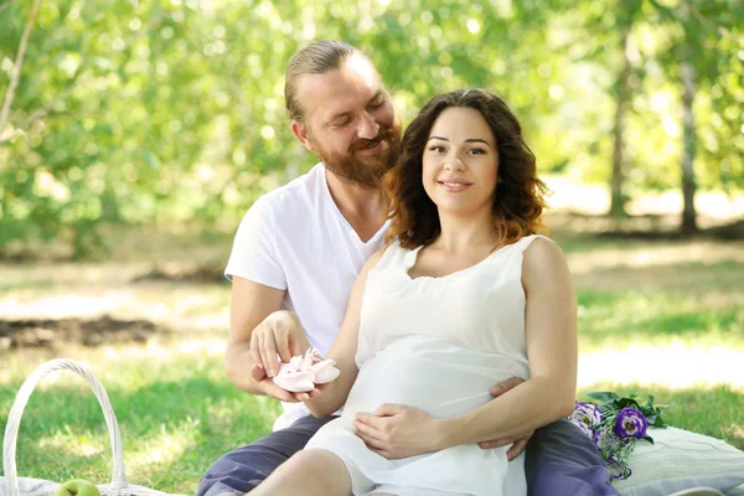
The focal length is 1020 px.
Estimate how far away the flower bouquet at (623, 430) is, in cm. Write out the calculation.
Opposite edges: (570, 420), (663, 420)
Physical size ≈ 30.7 cm
Size in the image = 663 - 570 = 93 px
Distance from the camera = focal length · physical size / size in the image = 1020 · 30.7 / 93 = 336.7 cm
